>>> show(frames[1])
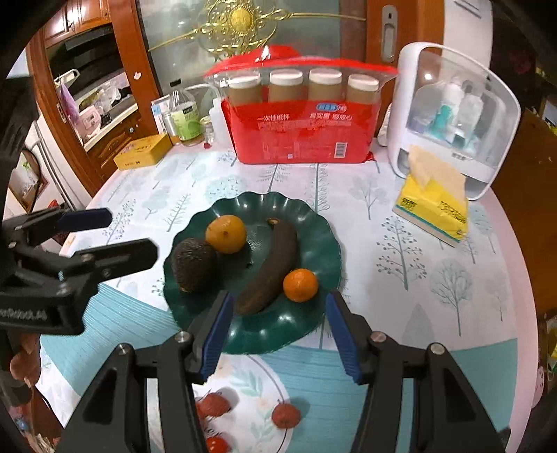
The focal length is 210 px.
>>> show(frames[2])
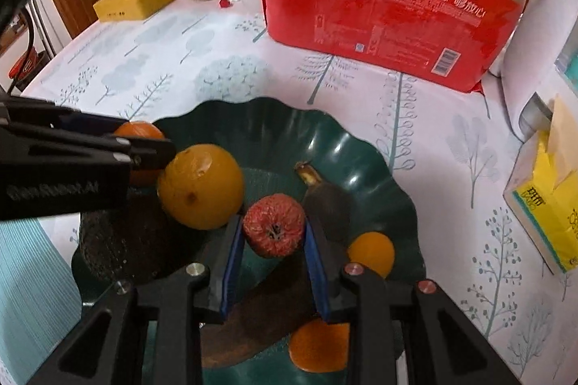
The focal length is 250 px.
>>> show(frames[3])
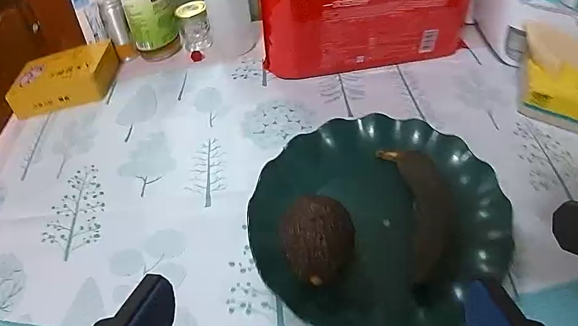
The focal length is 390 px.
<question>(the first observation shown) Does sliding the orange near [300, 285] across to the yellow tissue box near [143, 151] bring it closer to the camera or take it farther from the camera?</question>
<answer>farther</answer>
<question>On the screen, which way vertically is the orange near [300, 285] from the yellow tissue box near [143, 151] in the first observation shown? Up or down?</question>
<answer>down</answer>
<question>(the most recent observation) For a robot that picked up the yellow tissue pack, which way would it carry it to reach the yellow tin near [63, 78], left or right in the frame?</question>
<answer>left</answer>
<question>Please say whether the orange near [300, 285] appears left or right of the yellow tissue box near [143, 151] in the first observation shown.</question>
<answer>right</answer>
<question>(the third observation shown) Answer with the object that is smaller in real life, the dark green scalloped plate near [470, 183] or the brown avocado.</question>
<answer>the brown avocado</answer>
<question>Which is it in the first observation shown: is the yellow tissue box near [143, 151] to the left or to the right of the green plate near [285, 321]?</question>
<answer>left</answer>
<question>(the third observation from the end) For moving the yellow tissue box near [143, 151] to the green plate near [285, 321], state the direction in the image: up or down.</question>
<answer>down</answer>
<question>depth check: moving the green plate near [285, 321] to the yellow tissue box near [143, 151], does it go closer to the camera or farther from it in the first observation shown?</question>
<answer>farther</answer>
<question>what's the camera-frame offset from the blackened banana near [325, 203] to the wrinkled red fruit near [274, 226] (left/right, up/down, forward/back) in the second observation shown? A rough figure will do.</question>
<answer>30 mm left, 4 mm down, 36 mm back</answer>
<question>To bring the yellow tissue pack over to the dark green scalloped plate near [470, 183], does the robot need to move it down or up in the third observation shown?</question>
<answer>down</answer>
